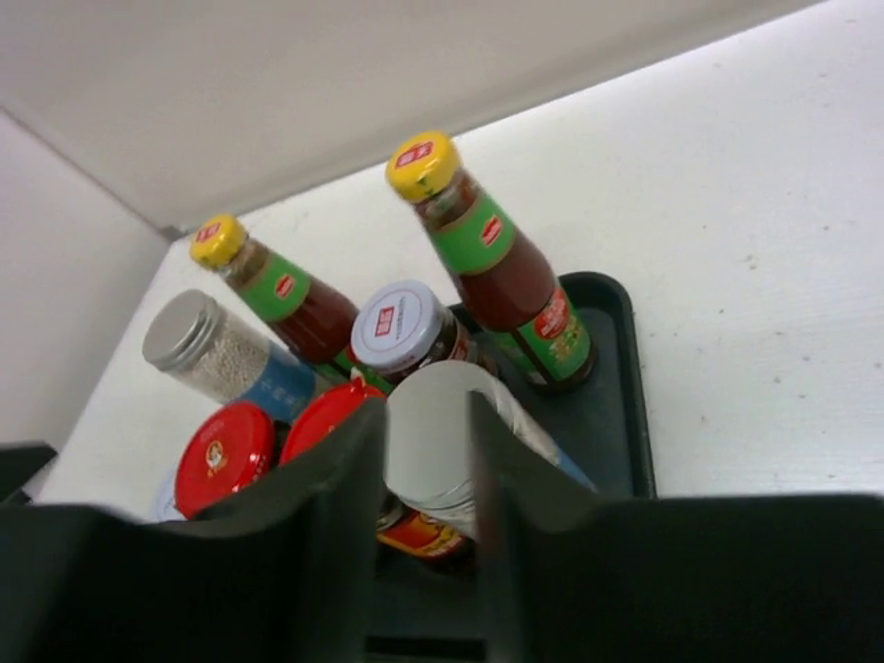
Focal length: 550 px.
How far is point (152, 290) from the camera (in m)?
0.783
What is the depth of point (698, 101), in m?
0.433
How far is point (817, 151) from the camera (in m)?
0.355
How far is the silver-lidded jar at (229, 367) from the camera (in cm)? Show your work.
Physical span ~ 5.5 cm
Endpoints: (209, 397), (256, 330)
Apparent span = sqrt((256 - 209)**2 + (397 - 330)**2) = 82 px
Distance from the camera = focal length * physical span / apparent span = 550 * 5.5 / 82 = 36.9 cm
